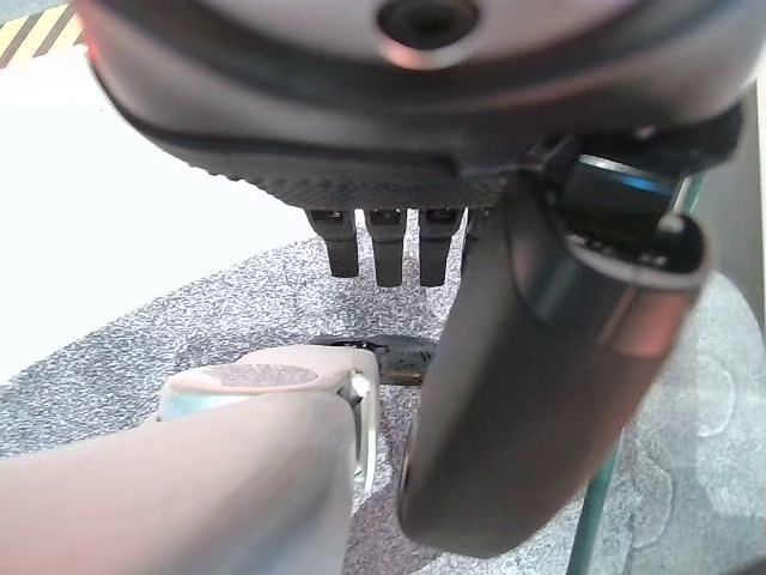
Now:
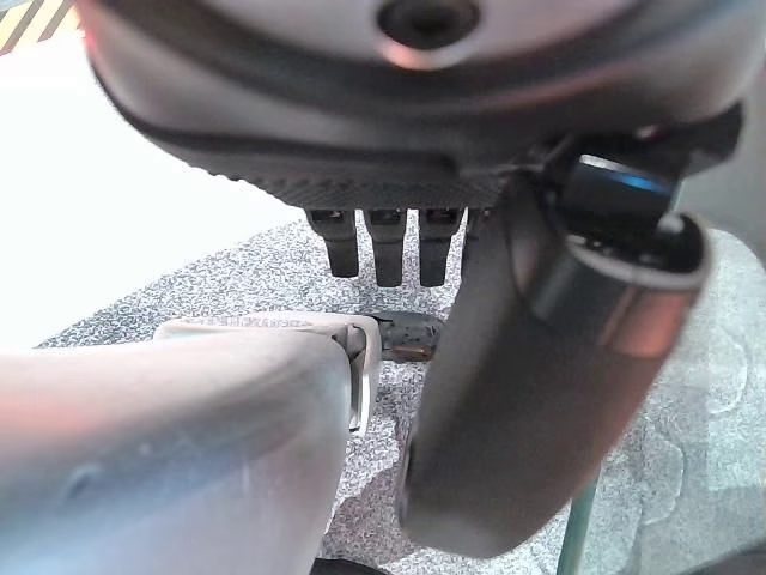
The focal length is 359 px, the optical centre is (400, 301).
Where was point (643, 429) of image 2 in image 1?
[634, 454]
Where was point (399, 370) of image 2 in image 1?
[393, 395]
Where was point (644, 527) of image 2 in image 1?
[634, 552]
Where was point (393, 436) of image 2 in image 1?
[386, 461]
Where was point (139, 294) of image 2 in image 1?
[131, 316]
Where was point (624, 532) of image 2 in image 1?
[615, 557]
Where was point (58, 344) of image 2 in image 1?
[48, 366]
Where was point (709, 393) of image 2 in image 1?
[698, 418]
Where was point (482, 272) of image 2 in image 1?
on the gripper
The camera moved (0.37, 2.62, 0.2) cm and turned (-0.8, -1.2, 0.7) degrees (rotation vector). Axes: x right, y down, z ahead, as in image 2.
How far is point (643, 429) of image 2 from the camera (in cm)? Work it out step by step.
Match in image 1: (634, 454)
Lens distortion: small
Without the rotation = (634, 454) rotated by (0.8, 1.2, -0.7) degrees = (645, 447)
Disparity in y = 447 - 429 = 18 px
Pixels from centre = 447 - 301 = 146 px
Depth = (focal length · move down - pixels from centre · move ahead) / disparity = (359 · 2.62 - 146 · 0.2) / 18 = (940.58 - 29.2) / 18 = 911.38 / 18 = 50.6 cm
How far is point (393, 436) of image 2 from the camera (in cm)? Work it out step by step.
Match in image 1: (386, 461)
Lens distortion: small
Without the rotation = (386, 461) rotated by (0.8, 1.2, -0.7) degrees = (395, 455)
Disparity in y = 455 - 436 = 19 px
Pixels from centre = 455 - 301 = 154 px
Depth = (focal length · move down - pixels from centre · move ahead) / disparity = (359 · 2.62 - 154 · 0.2) / 19 = (940.58 - 30.8) / 19 = 909.78 / 19 = 47.9 cm
